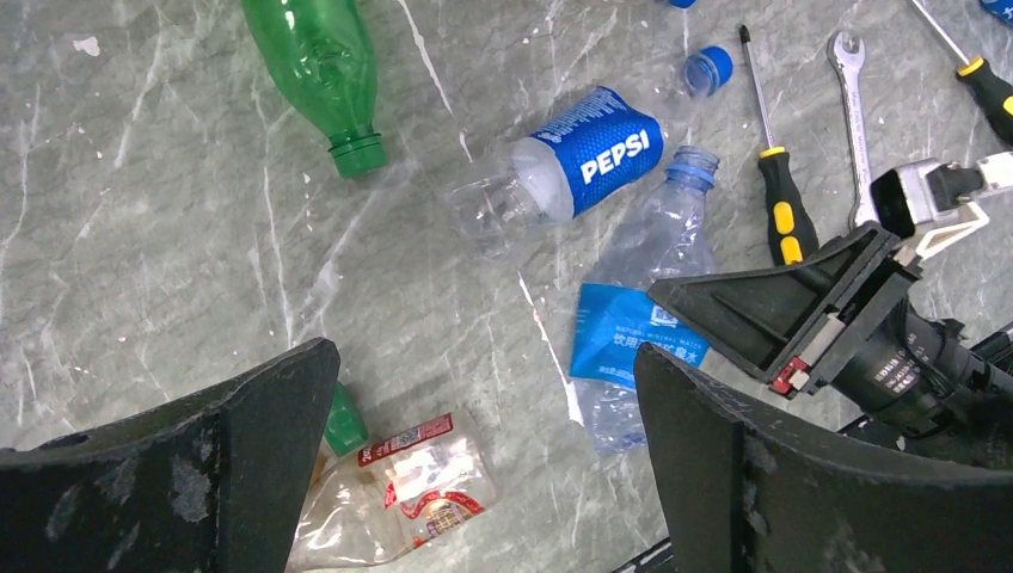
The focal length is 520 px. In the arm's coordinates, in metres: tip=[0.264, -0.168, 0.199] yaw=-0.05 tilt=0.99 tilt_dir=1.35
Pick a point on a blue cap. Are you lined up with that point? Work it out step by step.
Blue cap: at (708, 68)
Where the gripper would land, going straight down: (420, 339)
Error right in the picture ≈ 0.185 m
Error up in the picture ≈ 0.185 m
Picture right, in the arm's axes = (cos(yaw), sin(yaw)) = (cos(-0.05), sin(-0.05)) = (0.999, -0.050)
Picture up, in the arm's axes = (-sin(yaw), cos(yaw)) = (0.050, 0.999)
Move = error right × picture right + error up × picture up = 0.185 × (0.999, -0.050) + 0.185 × (0.050, 0.999) = (0.194, 0.176) m
Goal = tip + move = (0.264, -0.168) + (0.194, 0.176) = (0.458, 0.008) m
Distance to move = √(0.194² + 0.176²) = 0.262 m
Lined up (within 0.02 m)? 0.262 ≥ 0.02, so no
